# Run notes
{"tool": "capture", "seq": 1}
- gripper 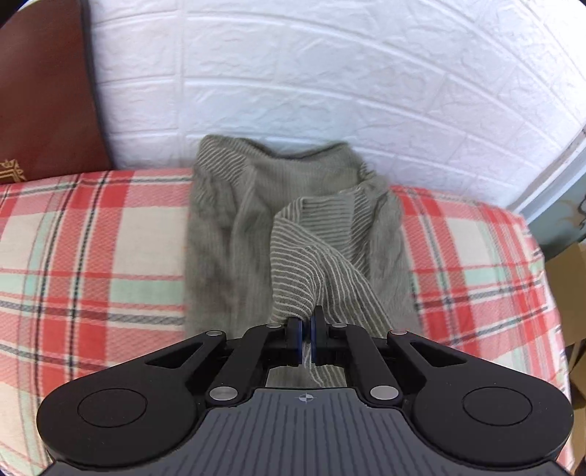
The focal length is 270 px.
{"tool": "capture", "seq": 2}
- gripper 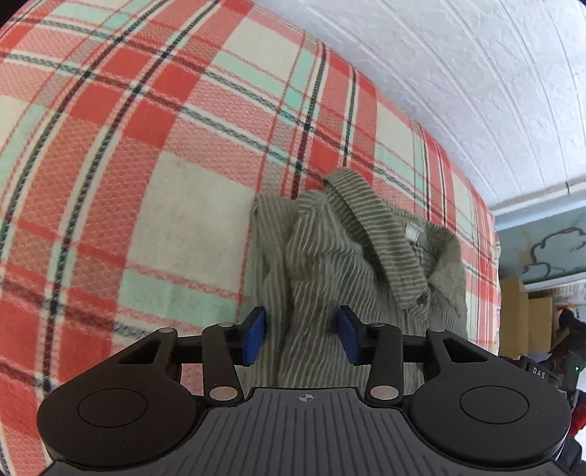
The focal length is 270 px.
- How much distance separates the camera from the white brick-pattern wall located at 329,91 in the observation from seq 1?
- Around 10.5 inches.
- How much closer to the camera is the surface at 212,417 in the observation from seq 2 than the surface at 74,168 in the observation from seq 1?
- 7.5 inches.
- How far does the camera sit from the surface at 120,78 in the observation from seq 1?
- Around 7.7 inches.
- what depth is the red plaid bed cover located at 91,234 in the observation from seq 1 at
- Around 8.7 inches.
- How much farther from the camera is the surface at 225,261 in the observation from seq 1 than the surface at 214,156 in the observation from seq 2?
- 1.7 inches.
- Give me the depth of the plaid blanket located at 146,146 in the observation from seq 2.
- Around 6.2 inches.
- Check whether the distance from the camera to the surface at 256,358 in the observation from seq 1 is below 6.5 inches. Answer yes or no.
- Yes.
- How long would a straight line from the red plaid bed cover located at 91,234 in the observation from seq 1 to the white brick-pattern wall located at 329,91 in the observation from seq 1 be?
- Around 11.8 inches.
